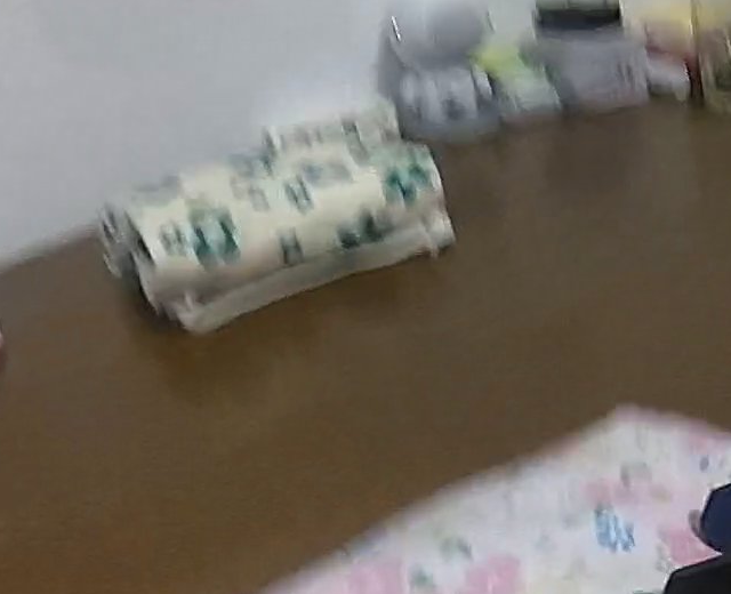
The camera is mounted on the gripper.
Query: What's the depth to the point at (146, 47)? Tell me briefly.
Result: Roughly 0.643 metres.
Query: Which is further off, the point at (111, 279) or the point at (240, 475)? Answer in a sentence.
Result: It's the point at (111, 279).
Query: The point at (240, 475) to the point at (427, 213), how far? Tell me briefly.
Result: Estimated: 0.217 metres.
Query: Distance of the point at (287, 313) from the lens? Tell me briefly.
Result: Maybe 0.439 metres.
Query: Depth estimate for the point at (169, 467), please. Tell me briefly.
Result: 0.327 metres.
Query: Tell me how far it is between the point at (146, 47) and the point at (169, 467). Tell me briefly.
Result: Straight line: 0.426 metres.
Query: How far back from the lens is the point at (427, 213)? Tell me briefly.
Result: Depth: 0.478 metres.
Query: Please tell me the depth of the point at (18, 167) as seen from the camera. Tell me briefly.
Result: About 0.623 metres.
